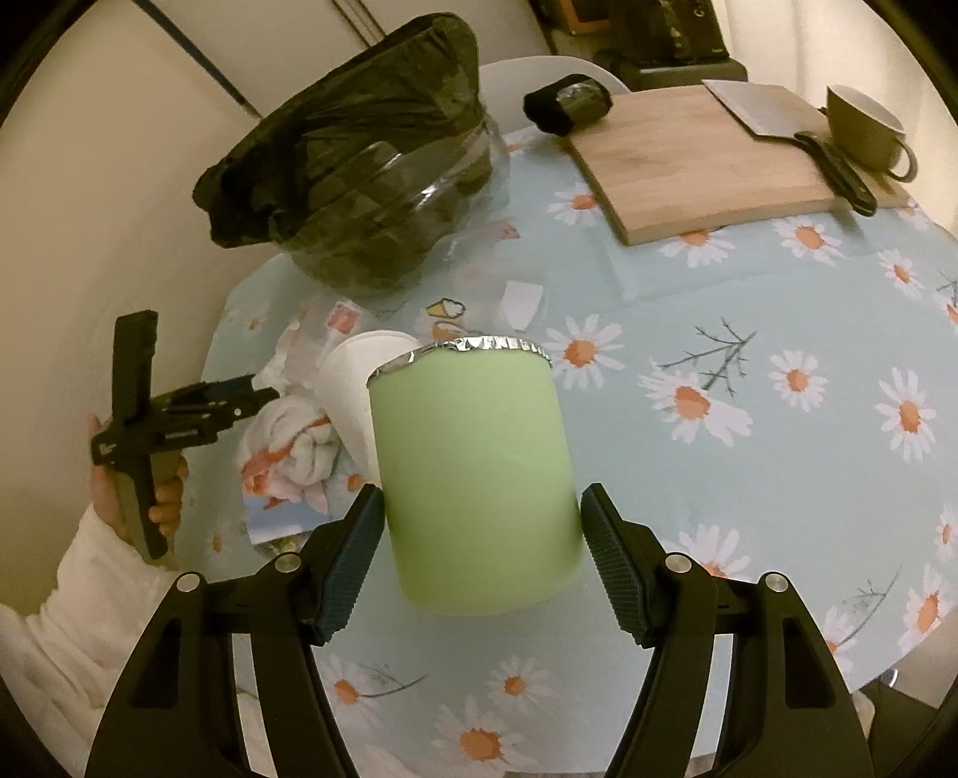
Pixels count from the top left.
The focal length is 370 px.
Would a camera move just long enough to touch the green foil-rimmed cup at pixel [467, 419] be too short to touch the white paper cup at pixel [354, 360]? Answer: Yes.
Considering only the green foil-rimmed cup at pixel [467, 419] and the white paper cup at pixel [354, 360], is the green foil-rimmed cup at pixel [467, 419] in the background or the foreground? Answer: The foreground.
